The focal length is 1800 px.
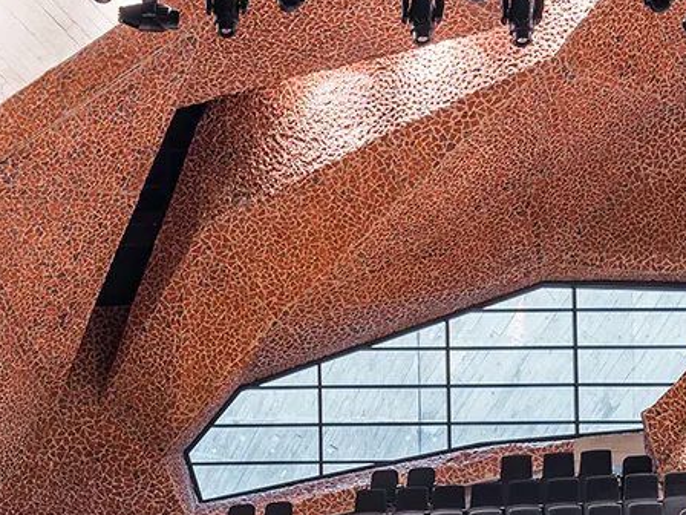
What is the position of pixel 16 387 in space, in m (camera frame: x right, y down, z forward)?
(-3.40, 1.35, 18.58)

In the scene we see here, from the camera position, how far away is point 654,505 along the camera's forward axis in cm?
1770

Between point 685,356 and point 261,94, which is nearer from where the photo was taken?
point 261,94

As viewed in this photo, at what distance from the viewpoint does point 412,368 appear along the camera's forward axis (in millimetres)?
22243

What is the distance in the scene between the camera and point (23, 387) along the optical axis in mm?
18730

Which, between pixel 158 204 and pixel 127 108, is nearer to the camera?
pixel 127 108

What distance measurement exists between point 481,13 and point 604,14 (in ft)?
5.36

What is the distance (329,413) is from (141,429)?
2.68 metres

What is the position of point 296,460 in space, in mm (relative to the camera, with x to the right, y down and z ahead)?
(-562, 2446, 21741)

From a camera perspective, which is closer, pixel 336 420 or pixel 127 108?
pixel 127 108

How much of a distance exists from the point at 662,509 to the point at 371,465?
5.02m

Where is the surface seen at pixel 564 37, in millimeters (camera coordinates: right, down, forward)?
(2177, -2174, 18282)

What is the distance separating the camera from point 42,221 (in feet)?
56.9

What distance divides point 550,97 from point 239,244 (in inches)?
147

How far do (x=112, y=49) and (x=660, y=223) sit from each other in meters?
9.21

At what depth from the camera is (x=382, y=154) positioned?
1908 centimetres

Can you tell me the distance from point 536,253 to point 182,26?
7.84m

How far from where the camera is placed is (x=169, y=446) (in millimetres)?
20484

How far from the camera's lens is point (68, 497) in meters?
19.8

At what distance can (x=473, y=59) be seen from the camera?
18.8m

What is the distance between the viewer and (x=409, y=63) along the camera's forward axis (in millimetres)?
19060
